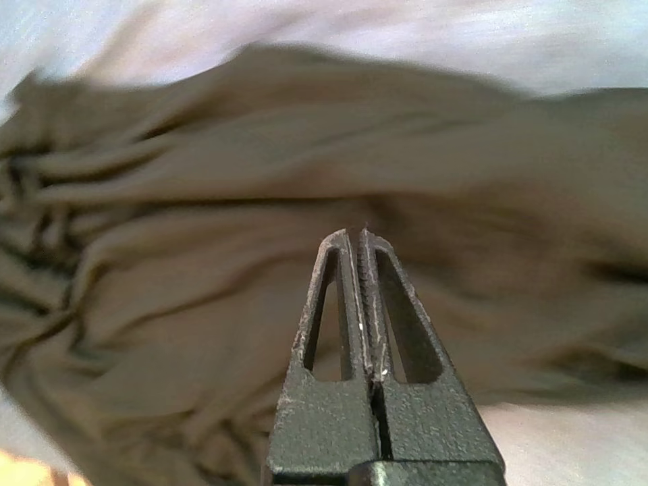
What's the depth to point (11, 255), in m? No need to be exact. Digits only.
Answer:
0.34
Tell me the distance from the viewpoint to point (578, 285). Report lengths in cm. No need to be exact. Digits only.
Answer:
21
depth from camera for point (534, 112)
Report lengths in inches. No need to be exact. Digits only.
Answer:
8
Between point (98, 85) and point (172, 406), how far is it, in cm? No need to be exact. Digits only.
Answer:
23
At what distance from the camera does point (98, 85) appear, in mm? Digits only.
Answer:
307
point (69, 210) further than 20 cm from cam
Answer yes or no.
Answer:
Yes.
